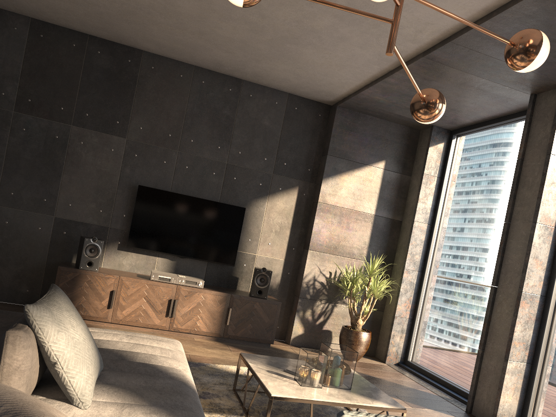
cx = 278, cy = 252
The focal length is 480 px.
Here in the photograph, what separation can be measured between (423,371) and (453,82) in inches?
126

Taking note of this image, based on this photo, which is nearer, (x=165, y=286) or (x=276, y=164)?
(x=165, y=286)

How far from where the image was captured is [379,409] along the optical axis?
9.96 feet

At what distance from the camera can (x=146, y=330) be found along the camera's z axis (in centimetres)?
516

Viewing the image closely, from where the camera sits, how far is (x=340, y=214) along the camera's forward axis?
19.7 ft

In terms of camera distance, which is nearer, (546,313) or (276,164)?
(546,313)

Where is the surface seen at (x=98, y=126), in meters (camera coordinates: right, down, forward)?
(-2.01, -1.40, 5.35)

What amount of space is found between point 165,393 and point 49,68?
4.34 m

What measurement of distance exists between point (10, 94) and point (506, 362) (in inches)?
219

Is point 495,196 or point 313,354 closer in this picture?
point 313,354

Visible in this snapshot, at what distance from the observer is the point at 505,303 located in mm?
4297

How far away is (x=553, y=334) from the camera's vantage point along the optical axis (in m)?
4.08

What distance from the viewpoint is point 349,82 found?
5170 millimetres

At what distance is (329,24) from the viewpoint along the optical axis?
395 centimetres

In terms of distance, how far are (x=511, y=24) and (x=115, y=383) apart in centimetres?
342

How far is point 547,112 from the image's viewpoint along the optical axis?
13.9 ft

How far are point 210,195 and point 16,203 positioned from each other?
6.90 ft

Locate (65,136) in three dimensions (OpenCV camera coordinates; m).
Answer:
(-2.33, -1.28, 5.26)

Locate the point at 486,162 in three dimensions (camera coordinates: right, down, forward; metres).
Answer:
(2.30, -1.00, 5.30)

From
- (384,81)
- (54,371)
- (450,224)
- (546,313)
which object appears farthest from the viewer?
(450,224)

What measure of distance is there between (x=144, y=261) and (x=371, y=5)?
360 cm

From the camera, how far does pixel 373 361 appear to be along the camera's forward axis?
5.93 meters

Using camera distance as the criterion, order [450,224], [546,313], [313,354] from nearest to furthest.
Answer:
[313,354] → [546,313] → [450,224]
